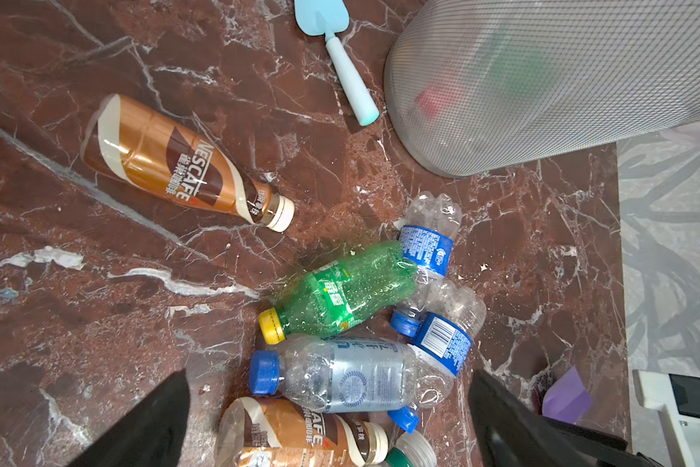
Would an on-camera flash light the blue-capped bottle @ 434,214 less strongly than the cream-capped NESCAFE bottle @ 137,147?
a. yes
b. no
-> a
Dragging both straight at the camera, does the blue-capped bottle @ 434,214 reach it after the cream-capped NESCAFE bottle @ 137,147?
a. no
b. yes
-> b
In standard image coordinates, where y grows downward, which of the green bottle @ 340,293 or the cream-capped NESCAFE bottle @ 137,147 has the larger y value?
a. the green bottle
b. the cream-capped NESCAFE bottle
-> a
With respect to the cream-capped NESCAFE bottle @ 137,147, does a leftward slide of the gripper in the camera image move it toward it or away from it?
a. away from it
b. toward it
-> b
Sliding the cream-capped NESCAFE bottle @ 137,147 toward the blue-capped bottle @ 434,214? Push it right or left, as the camera sees it?
a. right
b. left
-> a
